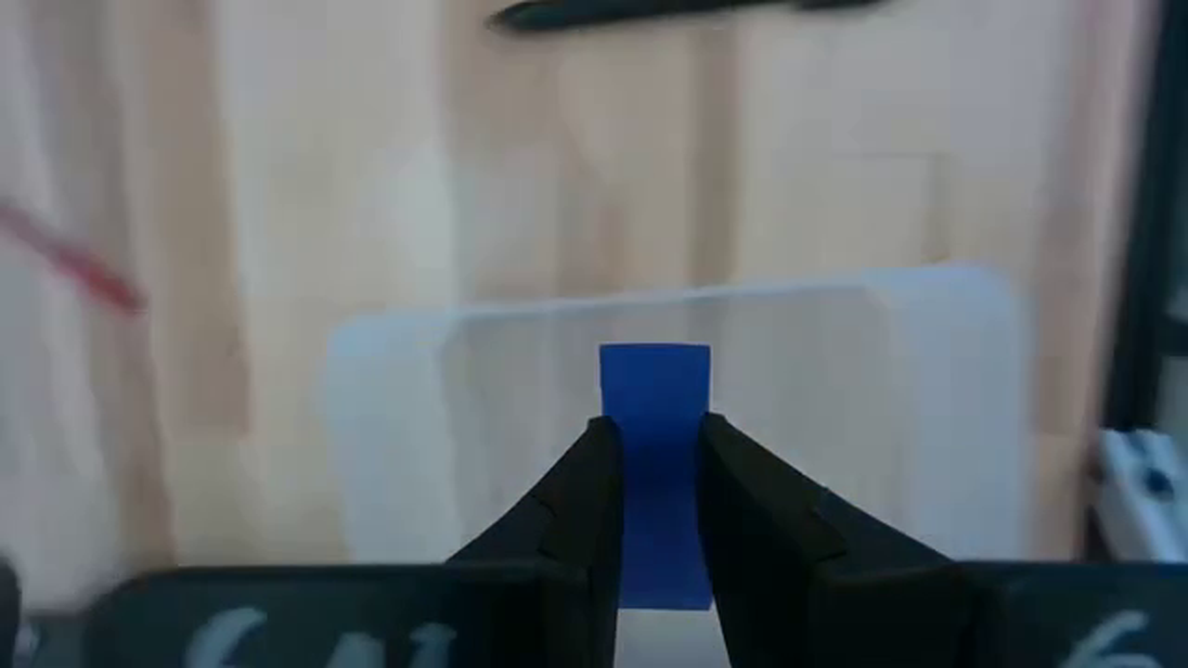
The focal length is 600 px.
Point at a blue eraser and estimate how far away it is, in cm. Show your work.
Location: (654, 372)
Endpoints: (655, 344), (657, 607)
Size in pixels = √((657 − 655)² + (607 − 344)²) = 263 px
True size ≈ 4.4 cm
Distance = focal length × true size / size in pixels = 600 × 4.4 / 263 = 10.0 cm
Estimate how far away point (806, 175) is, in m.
0.192
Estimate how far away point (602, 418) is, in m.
0.104
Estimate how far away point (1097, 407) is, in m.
0.190
